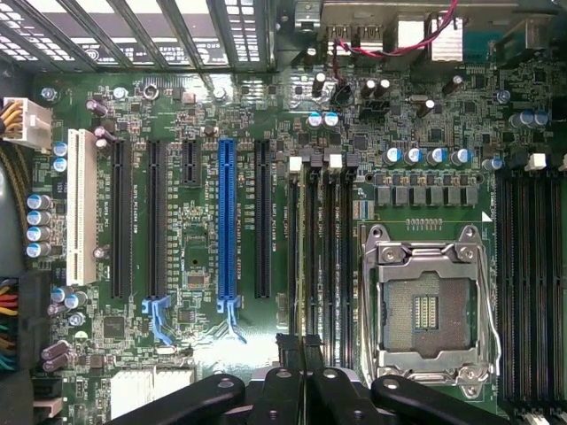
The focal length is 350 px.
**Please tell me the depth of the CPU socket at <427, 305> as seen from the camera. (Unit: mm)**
Around 204 mm.

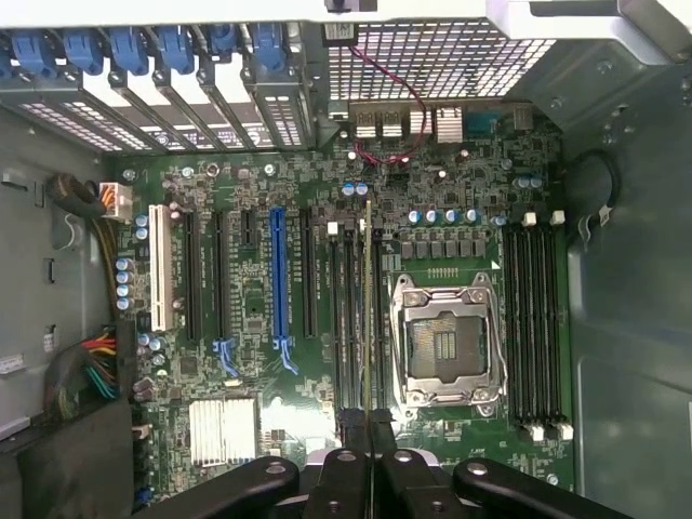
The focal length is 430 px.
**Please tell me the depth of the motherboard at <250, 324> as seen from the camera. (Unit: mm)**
Around 300 mm.

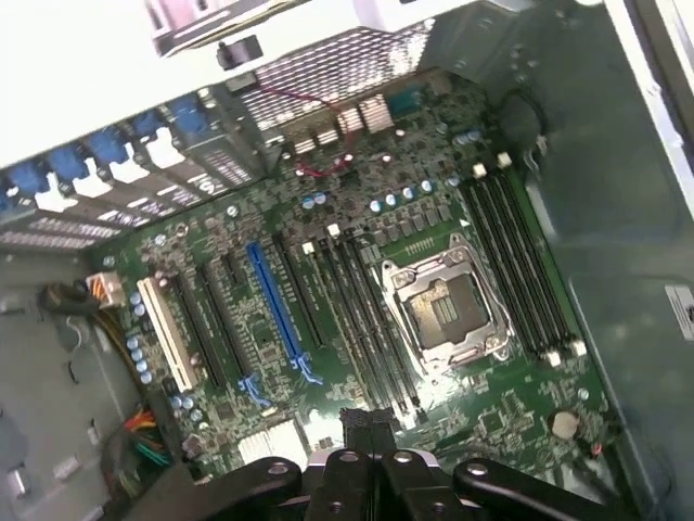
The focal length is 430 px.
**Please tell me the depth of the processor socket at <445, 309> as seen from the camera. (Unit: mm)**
Around 323 mm.

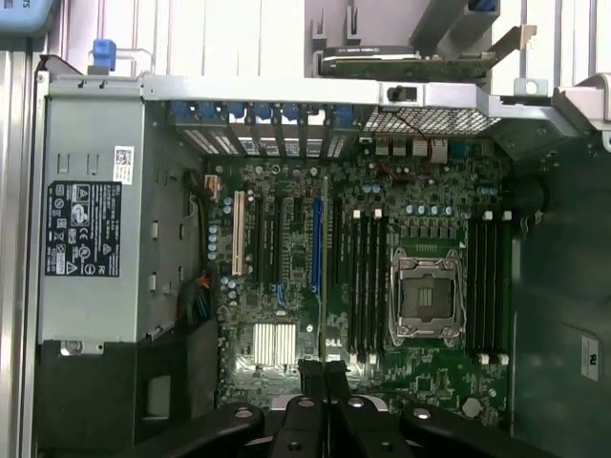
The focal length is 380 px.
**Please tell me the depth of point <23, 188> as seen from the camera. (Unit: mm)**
Around 411 mm.

